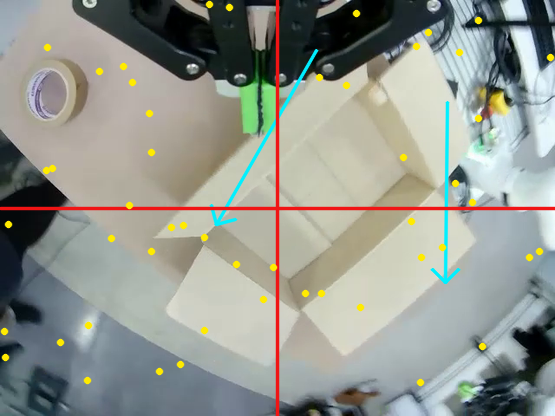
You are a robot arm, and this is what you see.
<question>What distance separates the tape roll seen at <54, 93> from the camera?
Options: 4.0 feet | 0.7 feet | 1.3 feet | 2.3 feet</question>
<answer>1.3 feet</answer>
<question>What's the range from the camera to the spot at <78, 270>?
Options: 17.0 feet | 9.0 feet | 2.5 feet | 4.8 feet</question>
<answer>4.8 feet</answer>
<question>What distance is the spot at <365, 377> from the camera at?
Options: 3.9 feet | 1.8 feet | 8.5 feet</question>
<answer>8.5 feet</answer>
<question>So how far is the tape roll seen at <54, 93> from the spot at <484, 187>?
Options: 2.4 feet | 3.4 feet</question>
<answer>3.4 feet</answer>
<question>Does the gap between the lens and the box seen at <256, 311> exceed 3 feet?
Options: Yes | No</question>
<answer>No</answer>
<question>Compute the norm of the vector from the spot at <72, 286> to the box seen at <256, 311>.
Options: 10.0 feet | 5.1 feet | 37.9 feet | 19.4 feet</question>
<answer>5.1 feet</answer>
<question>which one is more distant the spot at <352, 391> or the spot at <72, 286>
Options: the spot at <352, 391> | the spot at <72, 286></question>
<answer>the spot at <352, 391></answer>
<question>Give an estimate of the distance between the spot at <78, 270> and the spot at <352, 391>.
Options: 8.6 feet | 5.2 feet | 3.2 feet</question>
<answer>8.6 feet</answer>
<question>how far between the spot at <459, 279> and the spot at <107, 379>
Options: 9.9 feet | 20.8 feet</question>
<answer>9.9 feet</answer>
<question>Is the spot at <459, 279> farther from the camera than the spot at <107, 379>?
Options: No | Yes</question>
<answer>Yes</answer>
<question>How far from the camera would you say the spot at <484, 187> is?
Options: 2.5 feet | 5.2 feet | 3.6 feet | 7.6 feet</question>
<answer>2.5 feet</answer>
